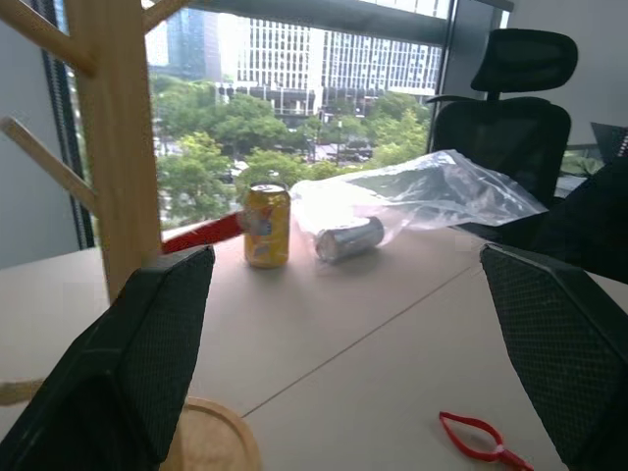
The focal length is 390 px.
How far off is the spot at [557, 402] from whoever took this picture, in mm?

~71 mm.

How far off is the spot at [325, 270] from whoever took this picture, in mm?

~560 mm.

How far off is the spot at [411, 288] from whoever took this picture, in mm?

~515 mm.

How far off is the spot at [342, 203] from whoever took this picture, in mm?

~636 mm.

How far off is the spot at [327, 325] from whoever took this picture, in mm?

~430 mm.

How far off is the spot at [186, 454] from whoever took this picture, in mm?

~262 mm.

